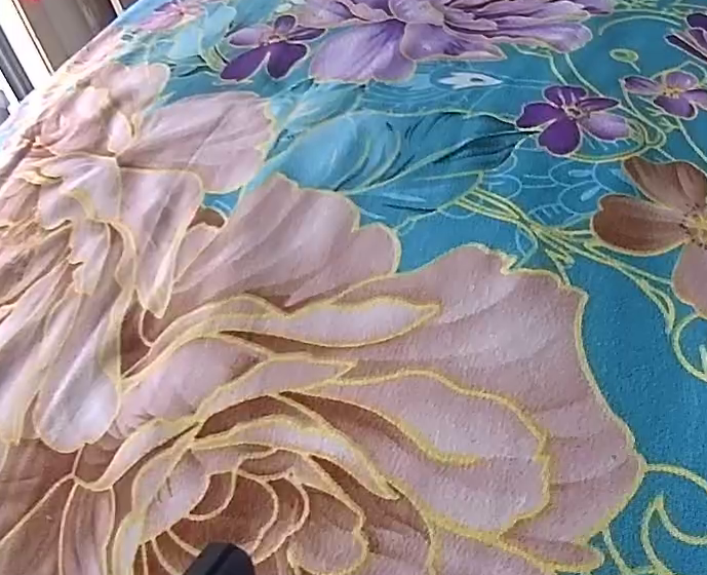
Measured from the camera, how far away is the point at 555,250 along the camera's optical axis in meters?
0.19

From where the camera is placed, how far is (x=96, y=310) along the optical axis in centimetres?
24.8

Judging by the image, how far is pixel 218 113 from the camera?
1.041 ft

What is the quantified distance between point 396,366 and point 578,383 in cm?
5.3

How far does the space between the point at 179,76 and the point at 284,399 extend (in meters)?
0.26

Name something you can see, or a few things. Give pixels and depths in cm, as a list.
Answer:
- flowered cover (397, 255): 21.3 cm

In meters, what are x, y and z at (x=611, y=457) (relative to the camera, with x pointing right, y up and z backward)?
(0.064, -0.043, -0.145)

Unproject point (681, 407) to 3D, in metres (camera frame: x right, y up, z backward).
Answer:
(0.086, -0.031, -0.148)

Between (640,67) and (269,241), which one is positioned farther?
(640,67)

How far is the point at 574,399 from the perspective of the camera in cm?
15.9

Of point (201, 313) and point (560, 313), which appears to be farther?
point (201, 313)

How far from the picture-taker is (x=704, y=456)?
137 millimetres

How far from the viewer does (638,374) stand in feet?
0.52

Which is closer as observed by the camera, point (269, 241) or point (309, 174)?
point (269, 241)

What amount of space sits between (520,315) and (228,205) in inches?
5.34

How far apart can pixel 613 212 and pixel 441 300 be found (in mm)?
67

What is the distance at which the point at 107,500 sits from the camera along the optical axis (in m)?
0.19

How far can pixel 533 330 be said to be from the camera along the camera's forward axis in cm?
17.7
